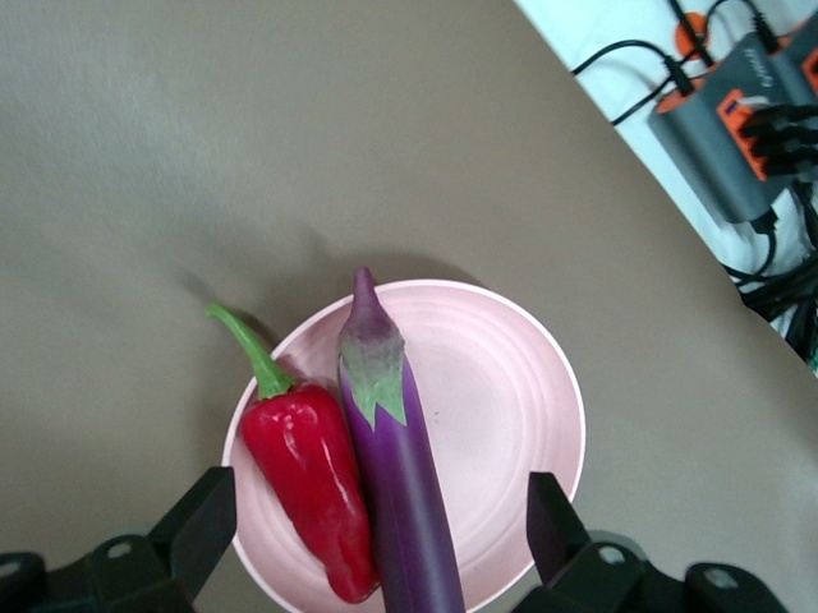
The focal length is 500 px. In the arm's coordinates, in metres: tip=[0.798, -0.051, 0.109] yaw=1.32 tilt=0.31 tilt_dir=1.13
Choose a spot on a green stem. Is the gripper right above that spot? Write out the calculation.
Green stem: pixel (274, 382)
Spot straight below the gripper: (347, 428)
Error right in the image ≈ -0.031 m
Error up in the image ≈ 0.024 m
Image right, in the arm's axes = (cos(yaw), sin(yaw)) = (cos(1.32), sin(1.32)) = (0.248, 0.969)
Image up, in the arm's axes = (-sin(yaw), cos(yaw)) = (-0.969, 0.248)
Move = error right · image right + error up · image up = -0.031 · (0.248, 0.969) + 0.024 · (-0.969, 0.248) = (-0.031, -0.024) m
Target = tip + move = (0.798, -0.051) + (-0.031, -0.024) = (0.767, -0.075) m
Length of the move = √((-0.031)² + (-0.024)²) = 0.039 m
Lined up (within 0.02 m)? 0.039 ≥ 0.02, so no
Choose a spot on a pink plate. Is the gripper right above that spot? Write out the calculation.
Pink plate: pixel (499, 388)
Spot straight below the gripper: (347, 428)
Error right in the image ≈ 0.096 m
Error up in the image ≈ -0.002 m
Image right, in the arm's axes = (cos(yaw), sin(yaw)) = (cos(1.32), sin(1.32)) = (0.248, 0.969)
Image up, in the arm's axes = (-sin(yaw), cos(yaw)) = (-0.969, 0.248)
Move = error right · image right + error up · image up = 0.096 · (0.248, 0.969) + (-0.002) · (-0.969, 0.248) = (0.026, 0.093) m
Target = tip + move = (0.798, -0.051) + (0.026, 0.093) = (0.824, 0.042) m
Length of the move = √(0.026² + 0.093²) = 0.097 m
Lined up (within 0.02 m)? 0.097 ≥ 0.02, so no
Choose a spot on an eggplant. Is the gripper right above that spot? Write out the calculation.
Eggplant: pixel (413, 545)
Spot straight below the gripper: (347, 428)
Error right in the image ≈ 0.026 m
Error up in the image ≈ -0.056 m
Image right, in the arm's axes = (cos(yaw), sin(yaw)) = (cos(1.32), sin(1.32)) = (0.248, 0.969)
Image up, in the arm's axes = (-sin(yaw), cos(yaw)) = (-0.969, 0.248)
Move = error right · image right + error up · image up = 0.026 · (0.248, 0.969) + (-0.056) · (-0.969, 0.248) = (0.061, 0.011) m
Target = tip + move = (0.798, -0.051) + (0.061, 0.011) = (0.859, -0.040) m
Length of the move = √(0.061² + 0.011²) = 0.062 m
Lined up (within 0.02 m)? 0.062 ≥ 0.02, so no
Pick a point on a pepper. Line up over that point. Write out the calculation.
Pepper: pixel (294, 428)
Spot straight below the gripper: (347, 428)
Error right in the image ≈ -0.024 m
Error up in the image ≈ 0.005 m
Image right, in the arm's axes = (cos(yaw), sin(yaw)) = (cos(1.32), sin(1.32)) = (0.248, 0.969)
Image up, in the arm's axes = (-sin(yaw), cos(yaw)) = (-0.969, 0.248)
Move = error right · image right + error up · image up = -0.024 · (0.248, 0.969) + 0.005 · (-0.969, 0.248) = (-0.011, -0.022) m
Target = tip + move = (0.798, -0.051) + (-0.011, -0.022) = (0.787, -0.073) m
Length of the move = √((-0.011)² + (-0.022)²) = 0.025 m
Lined up to begin with (within 0.02 m)? 0.025 ≥ 0.02, so no
